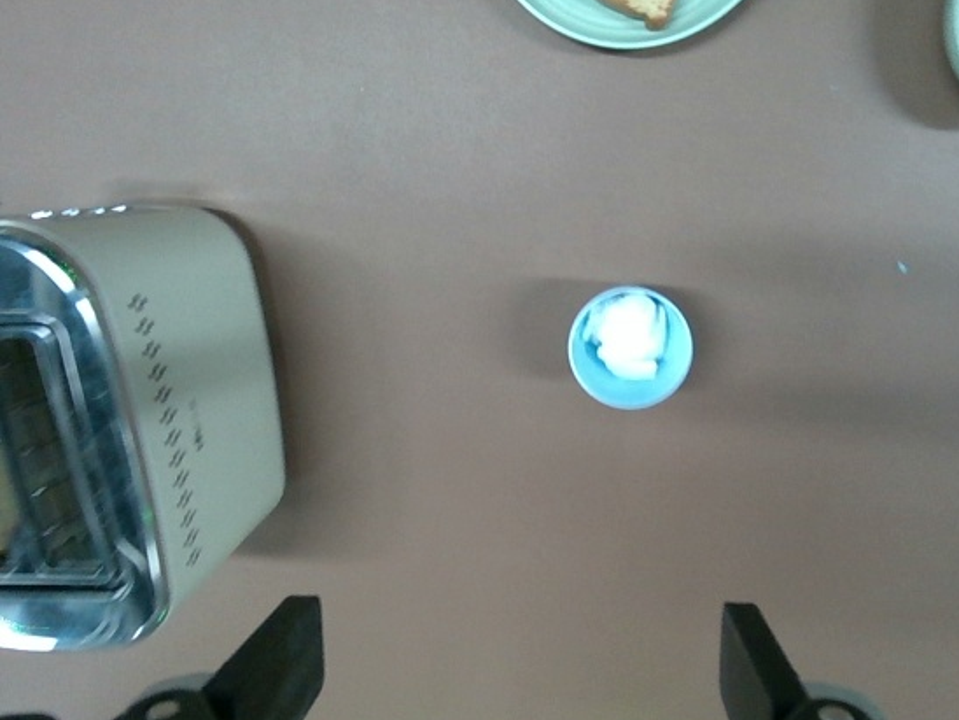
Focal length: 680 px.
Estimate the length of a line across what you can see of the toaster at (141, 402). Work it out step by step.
Real size ≈ 26.2 cm
Opposite edges: (141, 207), (141, 636)
Apparent size = 636 - 207 = 429 px
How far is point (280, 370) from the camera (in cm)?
52.8
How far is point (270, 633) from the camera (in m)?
0.13
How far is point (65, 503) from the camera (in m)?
0.39
